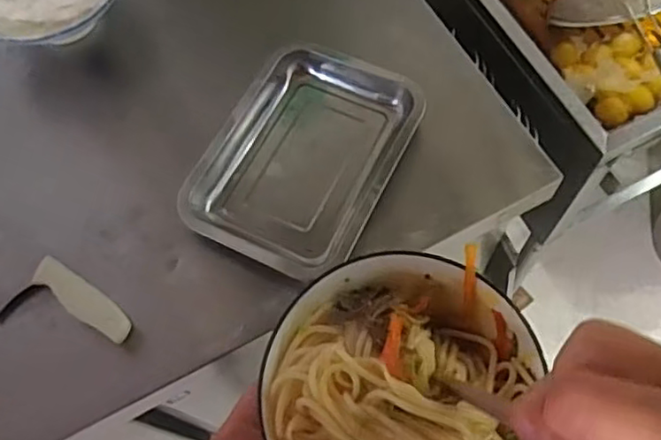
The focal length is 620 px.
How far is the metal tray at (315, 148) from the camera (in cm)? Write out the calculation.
Opposite edges: (353, 57), (248, 258)
Physical size ≈ 24.6 cm
Apparent size = √((353 − 248)² + (258 − 57)²) = 227 px
Distance from the camera = focal length × physical size ÷ apparent size = 620 × 24.6 ÷ 227 = 67.2 cm
